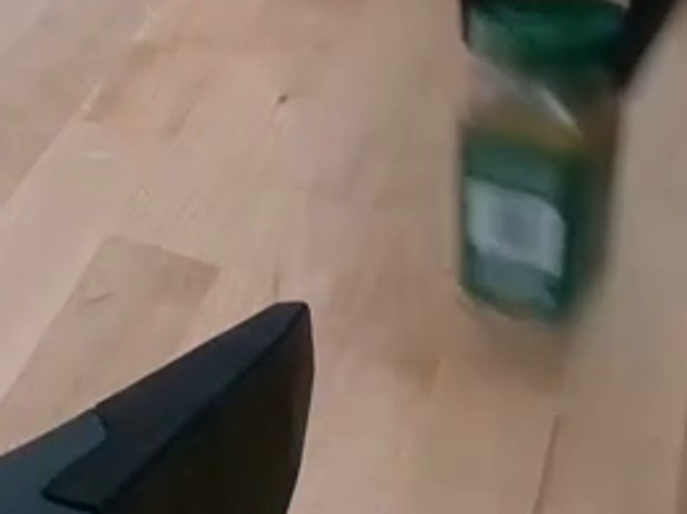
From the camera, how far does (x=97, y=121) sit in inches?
15.28

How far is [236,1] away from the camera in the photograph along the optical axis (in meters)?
0.432

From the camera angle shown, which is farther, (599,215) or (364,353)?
(364,353)

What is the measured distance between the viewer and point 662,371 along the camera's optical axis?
31.5 cm

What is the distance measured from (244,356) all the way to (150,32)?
1.175 feet

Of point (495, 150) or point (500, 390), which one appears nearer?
point (495, 150)

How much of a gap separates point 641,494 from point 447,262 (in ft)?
0.380

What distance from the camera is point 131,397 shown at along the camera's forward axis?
0.271ft

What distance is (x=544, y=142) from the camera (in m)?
0.236

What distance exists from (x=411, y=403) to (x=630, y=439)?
0.081 metres

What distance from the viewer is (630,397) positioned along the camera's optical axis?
31.0cm

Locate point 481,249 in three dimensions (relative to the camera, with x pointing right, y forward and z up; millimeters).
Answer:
(45, 271, 3)

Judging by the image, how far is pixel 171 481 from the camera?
72 mm

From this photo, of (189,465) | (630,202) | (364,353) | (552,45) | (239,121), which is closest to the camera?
(189,465)

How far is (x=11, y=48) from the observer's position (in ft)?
1.355

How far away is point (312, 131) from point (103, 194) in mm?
92

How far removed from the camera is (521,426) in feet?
1.001

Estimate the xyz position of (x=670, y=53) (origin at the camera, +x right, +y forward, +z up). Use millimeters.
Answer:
(168, 411, 104)

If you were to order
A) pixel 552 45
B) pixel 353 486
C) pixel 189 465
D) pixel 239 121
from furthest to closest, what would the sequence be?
pixel 239 121
pixel 353 486
pixel 552 45
pixel 189 465

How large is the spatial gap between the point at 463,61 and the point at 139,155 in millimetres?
158

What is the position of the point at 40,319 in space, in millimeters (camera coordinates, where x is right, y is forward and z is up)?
(-110, 334, -23)

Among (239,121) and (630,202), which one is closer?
(630,202)

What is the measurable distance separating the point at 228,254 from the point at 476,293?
0.111 metres
